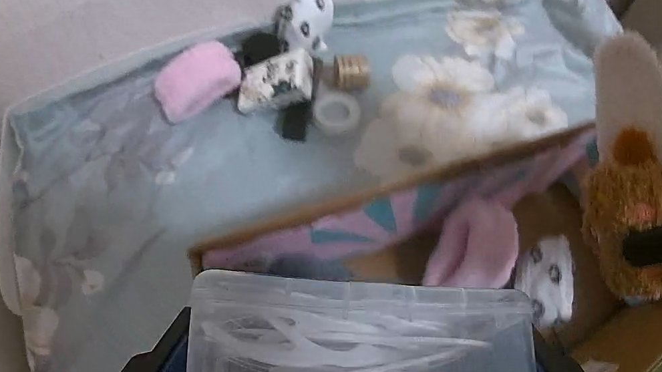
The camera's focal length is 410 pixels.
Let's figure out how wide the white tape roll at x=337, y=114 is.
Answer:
4.1 centimetres
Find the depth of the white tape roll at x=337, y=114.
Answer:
34.8 centimetres
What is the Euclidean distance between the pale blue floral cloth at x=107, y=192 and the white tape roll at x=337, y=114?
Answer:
21.2 centimetres
